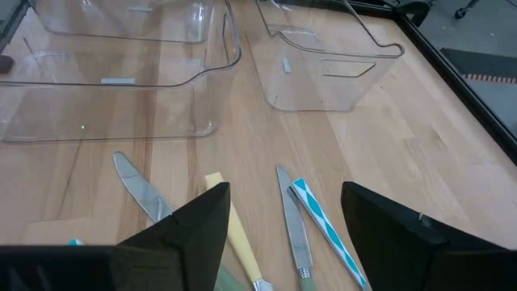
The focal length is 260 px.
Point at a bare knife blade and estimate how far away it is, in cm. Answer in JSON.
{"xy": [146, 195], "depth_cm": 25.2}
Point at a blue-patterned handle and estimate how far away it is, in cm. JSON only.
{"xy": [300, 186], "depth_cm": 28.5}
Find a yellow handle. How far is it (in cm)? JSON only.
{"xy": [237, 238], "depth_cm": 24.3}
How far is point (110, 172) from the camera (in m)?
0.26
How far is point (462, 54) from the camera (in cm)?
246.9
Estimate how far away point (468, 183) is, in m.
0.36
